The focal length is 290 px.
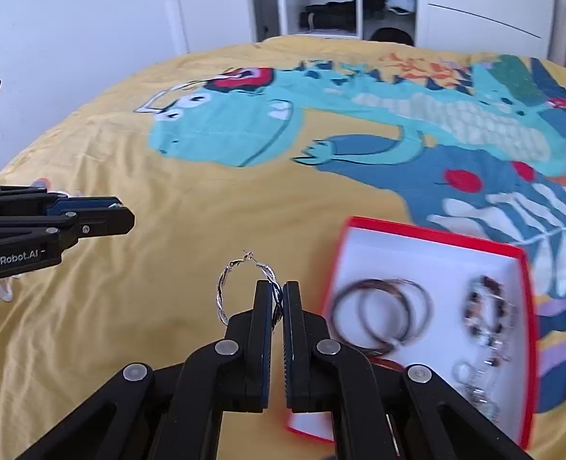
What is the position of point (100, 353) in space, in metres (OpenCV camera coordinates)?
(-0.187, 0.131, 0.242)

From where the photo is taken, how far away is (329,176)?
1.272 ft

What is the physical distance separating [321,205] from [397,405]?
29.9cm

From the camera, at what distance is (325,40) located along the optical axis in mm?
915

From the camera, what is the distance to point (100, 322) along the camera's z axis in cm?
26.7

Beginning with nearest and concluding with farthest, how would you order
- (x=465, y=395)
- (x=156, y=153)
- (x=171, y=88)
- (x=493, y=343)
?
(x=465, y=395) < (x=493, y=343) < (x=156, y=153) < (x=171, y=88)

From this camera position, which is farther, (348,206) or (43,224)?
(348,206)

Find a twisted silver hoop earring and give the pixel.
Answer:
(243, 292)

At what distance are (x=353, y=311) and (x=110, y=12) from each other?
223.4 cm

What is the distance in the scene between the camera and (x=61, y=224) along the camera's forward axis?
0.127 metres

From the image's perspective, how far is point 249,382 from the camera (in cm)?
7.2

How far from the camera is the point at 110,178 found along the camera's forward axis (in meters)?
0.442

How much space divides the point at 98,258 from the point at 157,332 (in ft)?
0.490

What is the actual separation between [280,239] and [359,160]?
17.9 cm

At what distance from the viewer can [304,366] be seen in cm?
7.7

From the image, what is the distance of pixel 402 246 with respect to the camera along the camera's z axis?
289mm

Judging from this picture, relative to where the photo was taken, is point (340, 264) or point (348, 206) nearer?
point (340, 264)

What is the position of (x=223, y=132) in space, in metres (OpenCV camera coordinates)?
(-0.109, -0.176, 0.504)
